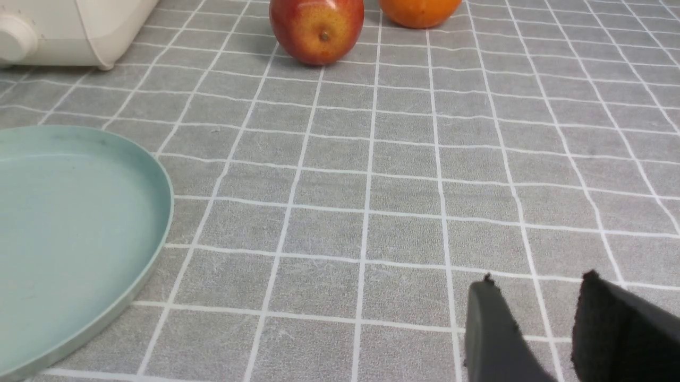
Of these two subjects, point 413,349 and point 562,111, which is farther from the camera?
point 562,111

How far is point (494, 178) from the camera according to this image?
1.089ft

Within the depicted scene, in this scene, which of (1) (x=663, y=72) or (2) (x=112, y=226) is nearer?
(2) (x=112, y=226)

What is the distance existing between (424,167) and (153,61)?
26.4cm

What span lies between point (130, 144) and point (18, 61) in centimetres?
16.0

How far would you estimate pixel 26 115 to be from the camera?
14.25 inches

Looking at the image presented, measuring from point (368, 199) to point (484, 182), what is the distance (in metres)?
0.083

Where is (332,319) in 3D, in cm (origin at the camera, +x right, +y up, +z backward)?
(-0.9, -6.1, -24.5)

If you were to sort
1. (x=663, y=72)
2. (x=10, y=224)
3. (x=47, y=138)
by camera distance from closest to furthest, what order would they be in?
(x=10, y=224) → (x=47, y=138) → (x=663, y=72)

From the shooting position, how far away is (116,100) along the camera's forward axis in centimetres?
38.2

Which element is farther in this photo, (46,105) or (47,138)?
(46,105)

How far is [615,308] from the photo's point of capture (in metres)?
0.094

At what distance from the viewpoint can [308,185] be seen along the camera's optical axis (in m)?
0.318

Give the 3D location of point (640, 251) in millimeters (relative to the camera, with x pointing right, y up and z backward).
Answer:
(172, -31, -287)

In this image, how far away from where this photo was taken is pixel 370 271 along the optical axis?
26.8 centimetres

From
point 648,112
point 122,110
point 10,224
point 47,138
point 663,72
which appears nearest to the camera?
point 10,224

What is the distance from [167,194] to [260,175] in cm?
6.2

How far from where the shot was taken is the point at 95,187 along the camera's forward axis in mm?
301

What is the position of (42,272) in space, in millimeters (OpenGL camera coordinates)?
(-162, -39, -255)

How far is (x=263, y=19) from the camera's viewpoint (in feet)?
1.655

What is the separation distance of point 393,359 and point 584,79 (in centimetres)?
33.5

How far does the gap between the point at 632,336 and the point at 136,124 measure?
35.4 centimetres

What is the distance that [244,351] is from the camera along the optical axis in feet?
0.756
